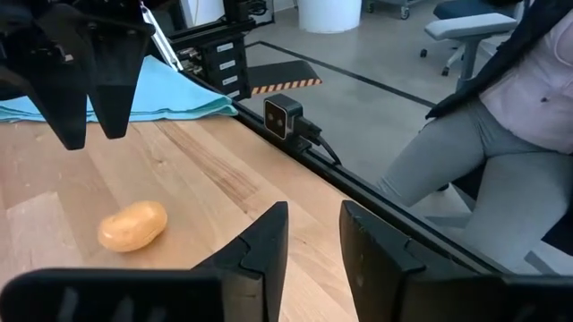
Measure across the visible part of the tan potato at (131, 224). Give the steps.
Actual span ≈ 3.8 cm
Edges: (123, 209), (143, 246)
Span in pixels = √((143 − 123)² + (246 − 209)²) = 42 px
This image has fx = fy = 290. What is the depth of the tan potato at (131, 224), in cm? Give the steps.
Depth = focal length × actual span / span in pixels = 290 × 3.8 / 42 = 26.2 cm
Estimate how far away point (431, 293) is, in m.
0.049
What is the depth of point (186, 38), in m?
0.671
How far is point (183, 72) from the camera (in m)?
0.562
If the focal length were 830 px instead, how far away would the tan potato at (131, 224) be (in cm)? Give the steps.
Depth = focal length × actual span / span in pixels = 830 × 3.8 / 42 = 75.1 cm
